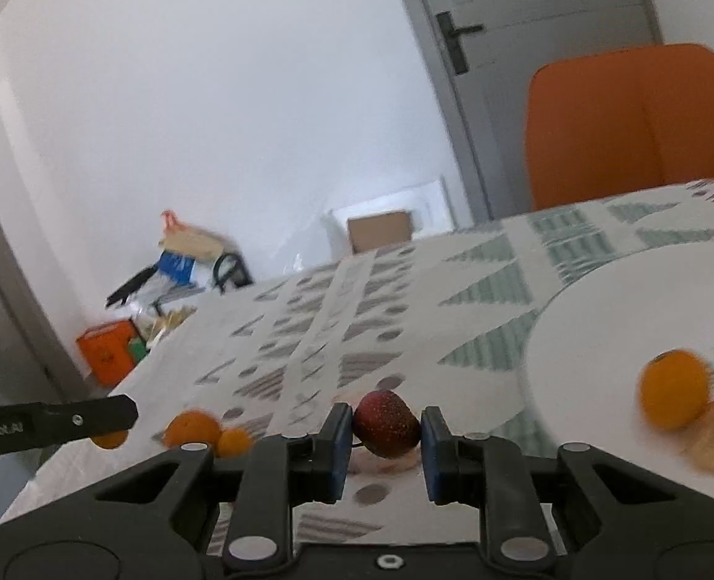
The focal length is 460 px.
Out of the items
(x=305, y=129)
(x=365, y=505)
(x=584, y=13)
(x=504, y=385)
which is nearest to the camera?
(x=365, y=505)

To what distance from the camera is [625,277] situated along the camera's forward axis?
0.837ft

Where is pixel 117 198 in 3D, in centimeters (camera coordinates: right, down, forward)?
(-119.0, -45.5, 205.0)

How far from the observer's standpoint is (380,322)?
14.99 inches

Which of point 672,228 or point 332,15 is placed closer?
point 672,228

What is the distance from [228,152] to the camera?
182.9cm

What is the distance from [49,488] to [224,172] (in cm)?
171.2

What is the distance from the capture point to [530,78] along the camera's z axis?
1.431 m

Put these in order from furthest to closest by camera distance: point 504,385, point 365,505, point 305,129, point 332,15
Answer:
point 305,129
point 332,15
point 504,385
point 365,505

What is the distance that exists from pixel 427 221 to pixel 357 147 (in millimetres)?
387

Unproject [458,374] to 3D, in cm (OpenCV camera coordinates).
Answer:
(6.4, 5.4, 28.5)

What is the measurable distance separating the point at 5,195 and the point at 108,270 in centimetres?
84.3

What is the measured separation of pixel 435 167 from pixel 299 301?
1.305 meters

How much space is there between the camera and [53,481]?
337 mm

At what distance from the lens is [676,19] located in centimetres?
105.6

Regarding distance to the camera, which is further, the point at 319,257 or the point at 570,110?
the point at 319,257

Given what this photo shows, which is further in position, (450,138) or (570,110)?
(450,138)

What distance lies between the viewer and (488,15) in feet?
4.486

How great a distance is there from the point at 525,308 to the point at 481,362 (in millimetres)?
65

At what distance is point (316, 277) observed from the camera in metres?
0.553

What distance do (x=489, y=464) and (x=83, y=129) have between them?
8.043 ft

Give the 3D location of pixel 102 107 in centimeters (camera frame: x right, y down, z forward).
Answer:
(-122.6, -87.3, 184.7)

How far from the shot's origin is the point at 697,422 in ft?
0.512
